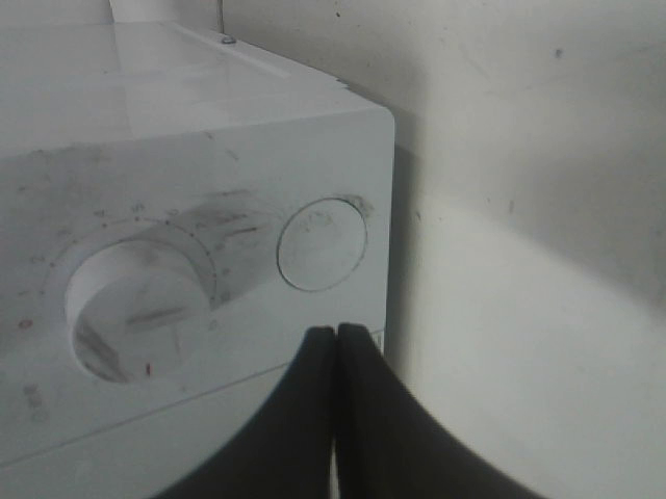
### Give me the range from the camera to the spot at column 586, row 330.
14.4 centimeters

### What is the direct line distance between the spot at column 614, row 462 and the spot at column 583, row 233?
6.4 centimeters

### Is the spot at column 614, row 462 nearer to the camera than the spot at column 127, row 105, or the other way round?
the spot at column 614, row 462

